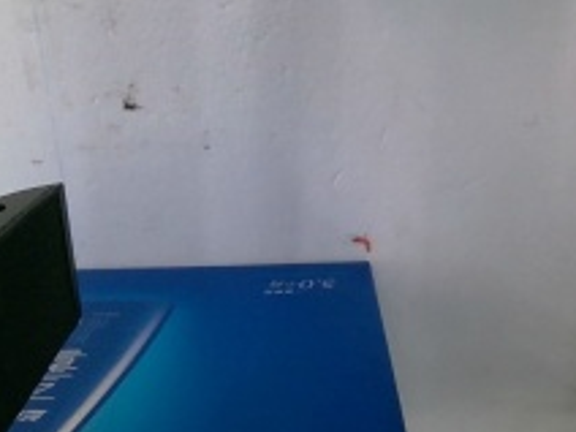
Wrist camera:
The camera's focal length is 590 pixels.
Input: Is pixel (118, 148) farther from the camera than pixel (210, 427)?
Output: yes
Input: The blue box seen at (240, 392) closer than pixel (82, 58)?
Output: yes
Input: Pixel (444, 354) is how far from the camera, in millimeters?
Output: approximately 322 mm
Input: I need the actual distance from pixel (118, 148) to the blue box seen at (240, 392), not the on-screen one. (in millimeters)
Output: approximately 152 mm
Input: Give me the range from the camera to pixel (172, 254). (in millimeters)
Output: approximately 312 mm
